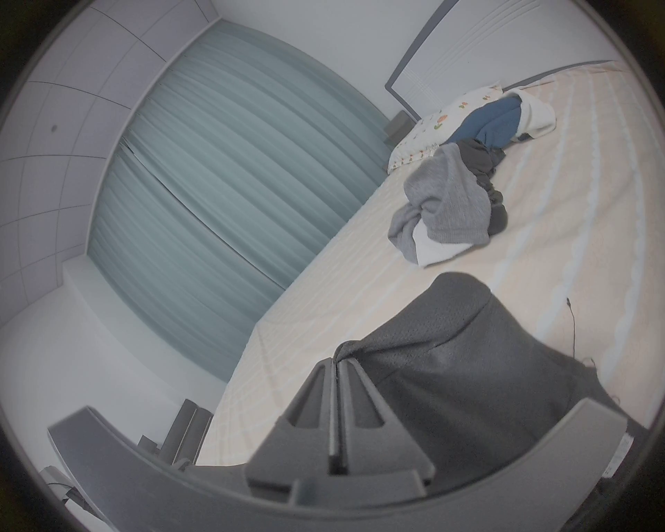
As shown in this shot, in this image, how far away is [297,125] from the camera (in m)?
1.172

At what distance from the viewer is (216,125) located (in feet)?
3.482

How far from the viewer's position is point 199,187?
1201mm

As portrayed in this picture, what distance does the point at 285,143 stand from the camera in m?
1.204

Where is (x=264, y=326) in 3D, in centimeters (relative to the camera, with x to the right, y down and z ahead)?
(-41.1, 36.8, 102.3)

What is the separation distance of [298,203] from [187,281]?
1.288 m

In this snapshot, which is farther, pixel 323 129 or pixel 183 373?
pixel 183 373

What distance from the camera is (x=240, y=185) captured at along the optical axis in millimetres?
1248

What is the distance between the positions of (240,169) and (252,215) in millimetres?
381

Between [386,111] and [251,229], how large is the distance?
148.3 centimetres

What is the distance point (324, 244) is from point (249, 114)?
1243 millimetres

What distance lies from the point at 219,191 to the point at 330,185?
905 mm

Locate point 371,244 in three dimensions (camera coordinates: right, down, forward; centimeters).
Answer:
(12.5, -6.8, 55.4)

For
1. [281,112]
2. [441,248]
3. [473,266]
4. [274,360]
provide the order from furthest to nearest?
[281,112], [274,360], [441,248], [473,266]

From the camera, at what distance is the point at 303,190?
133.1cm

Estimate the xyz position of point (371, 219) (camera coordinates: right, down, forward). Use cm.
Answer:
(17.0, -19.8, 74.0)

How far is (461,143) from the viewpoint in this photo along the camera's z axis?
0.825 feet

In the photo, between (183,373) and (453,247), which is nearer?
(453,247)

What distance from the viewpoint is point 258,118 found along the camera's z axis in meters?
1.102

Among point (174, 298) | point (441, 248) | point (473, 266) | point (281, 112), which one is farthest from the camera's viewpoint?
point (174, 298)

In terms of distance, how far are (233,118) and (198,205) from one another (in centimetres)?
77.3

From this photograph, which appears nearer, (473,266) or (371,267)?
(473,266)

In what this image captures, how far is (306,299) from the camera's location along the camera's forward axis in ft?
2.334
